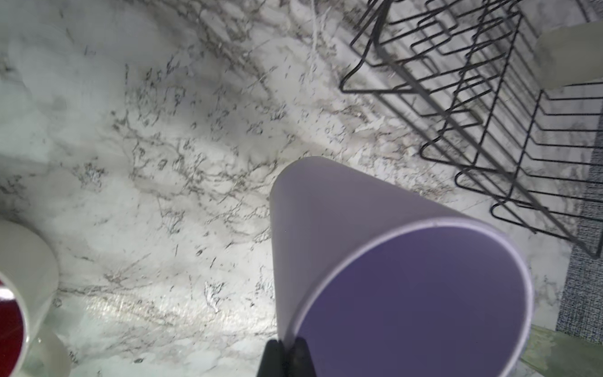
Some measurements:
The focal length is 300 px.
(1) Would the spot at pixel (413,15) be farther from the viewpoint than the spot at pixel (225,333)?
Solution: yep
(2) At what distance from the camera does the spot at pixel (100,116) appear? Answer in a sentence.
Solution: It's 22.0 cm away.
(3) The spot at pixel (575,296) from the spot at pixel (100,116), distance? Tell me briefly.
Solution: approx 93.4 cm
(4) Depth of the spot at pixel (439,200) from the viewer? Tell me briefly.
Solution: Close to 43.9 cm.
(5) Check whether the distance from the camera to the spot at pixel (144,187) exceeds 30 cm.
Solution: nope
(6) Let me know the depth of the spot at pixel (238,32). Answer in a sentence.
Solution: The depth is 27.0 cm.
(7) More than 50 cm between the camera and the spot at pixel (575,296)?
Solution: yep
